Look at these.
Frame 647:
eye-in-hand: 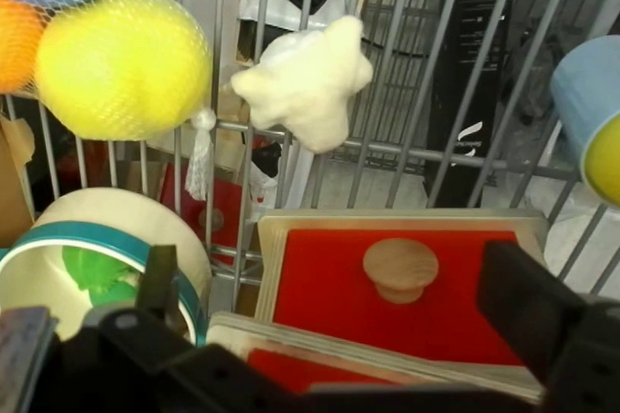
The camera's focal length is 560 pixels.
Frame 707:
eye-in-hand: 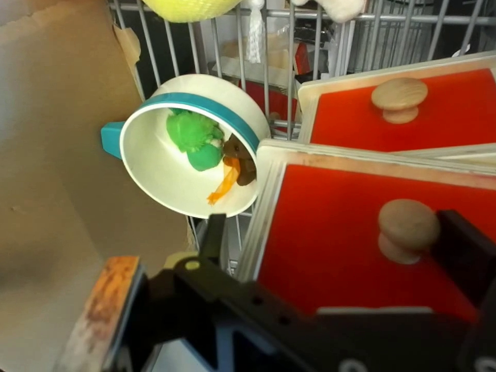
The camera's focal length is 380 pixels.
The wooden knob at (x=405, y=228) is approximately 22mm in width.
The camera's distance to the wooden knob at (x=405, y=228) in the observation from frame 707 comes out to 151mm.
